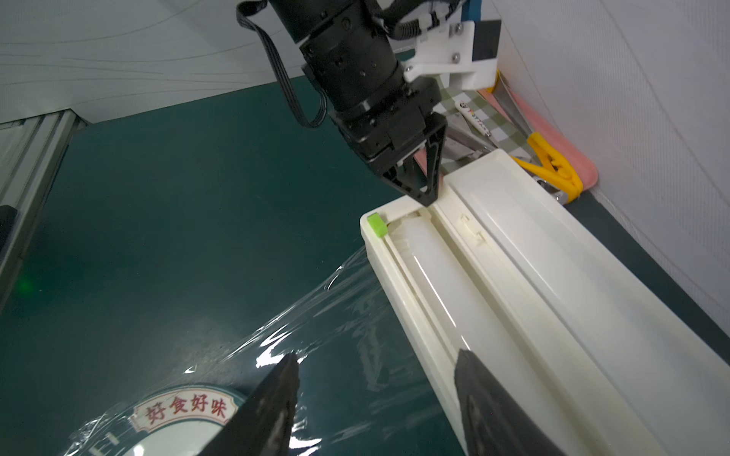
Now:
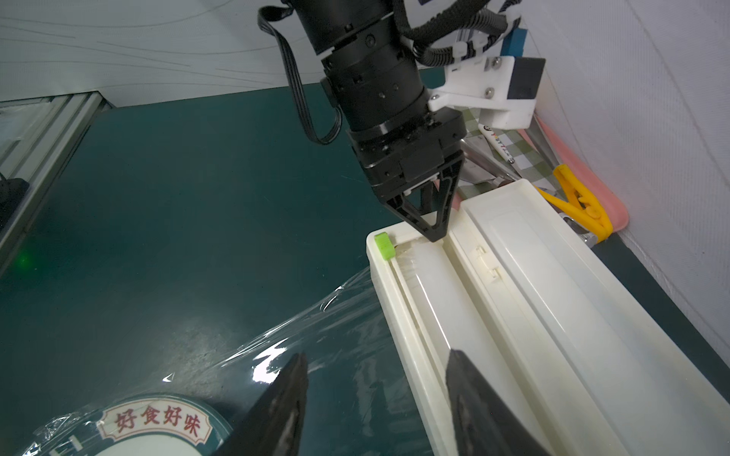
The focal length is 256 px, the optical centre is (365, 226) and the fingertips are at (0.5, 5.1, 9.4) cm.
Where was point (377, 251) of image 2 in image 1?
[371, 230]
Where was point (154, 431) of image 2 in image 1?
[184, 419]
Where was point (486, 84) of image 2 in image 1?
[452, 50]
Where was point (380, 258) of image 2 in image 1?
[374, 236]
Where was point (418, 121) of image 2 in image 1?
[397, 93]
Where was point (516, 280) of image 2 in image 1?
[497, 241]
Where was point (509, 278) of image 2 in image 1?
[493, 241]
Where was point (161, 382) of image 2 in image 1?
[184, 374]
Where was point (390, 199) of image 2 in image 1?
[385, 172]
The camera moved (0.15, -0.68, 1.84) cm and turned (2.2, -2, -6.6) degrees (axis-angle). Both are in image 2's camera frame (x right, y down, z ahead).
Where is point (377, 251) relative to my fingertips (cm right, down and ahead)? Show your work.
Same point in image 1: (371, 230)
Lens distortion: small, but non-square pixels can throw off triangulation
Depth by eye ~ 23.4 cm
Right of the camera = (x - centre x) * depth / focal length = (377 - 365) * 23.4 / 256 = 1.1 cm
Down from the camera = (y - centre y) * depth / focal length = (251 - 226) * 23.4 / 256 = 2.3 cm
From the fingertips = (right, down, depth) - fingertips = (1.1, 2.3, 23.4) - (0.5, 5.1, 9.4) = (0.6, -2.8, 14.0) cm
Would the fingertips close on that exact spot? no
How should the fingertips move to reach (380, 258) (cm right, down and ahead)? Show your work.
Same point in image 1: (374, 236)
Lens distortion: small, but non-square pixels can throw off triangulation
Depth by eye ~ 23.0 cm
Right of the camera ~ 1.4 cm
Down from the camera ~ 2.7 cm
From the fingertips = (right, down, depth) - fingertips = (1.4, 2.7, 23.0) - (0.5, 5.1, 9.4) = (0.9, -2.4, 13.6) cm
Would the fingertips close on that exact spot? no
